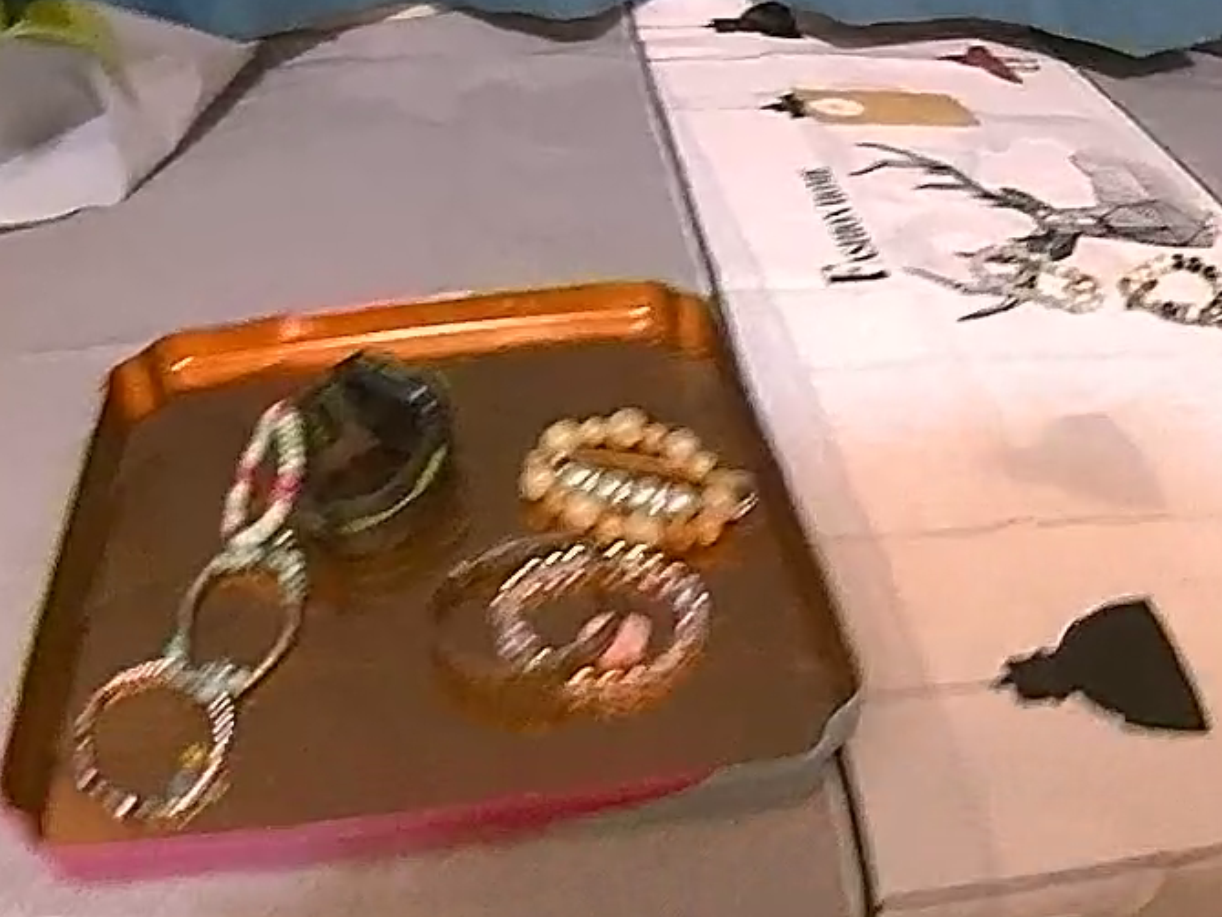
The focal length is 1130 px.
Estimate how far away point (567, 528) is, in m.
0.372
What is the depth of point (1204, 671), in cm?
31.9
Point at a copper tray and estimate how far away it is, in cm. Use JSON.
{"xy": [362, 751], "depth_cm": 32.2}
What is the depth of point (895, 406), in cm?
41.8
